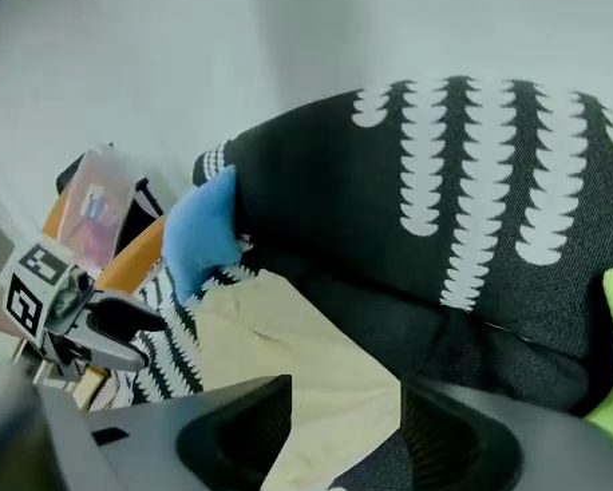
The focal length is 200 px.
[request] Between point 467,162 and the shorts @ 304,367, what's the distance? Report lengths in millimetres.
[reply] 302 millimeters
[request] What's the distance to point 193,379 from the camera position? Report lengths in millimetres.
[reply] 298 millimeters
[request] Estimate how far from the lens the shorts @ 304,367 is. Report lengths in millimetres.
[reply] 241 millimeters
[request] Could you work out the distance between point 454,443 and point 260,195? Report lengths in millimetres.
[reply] 479 millimeters
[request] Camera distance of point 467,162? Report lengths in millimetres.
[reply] 151 millimeters
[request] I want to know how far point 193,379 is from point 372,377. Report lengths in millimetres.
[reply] 309 millimeters
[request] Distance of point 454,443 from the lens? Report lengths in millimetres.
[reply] 35 millimeters
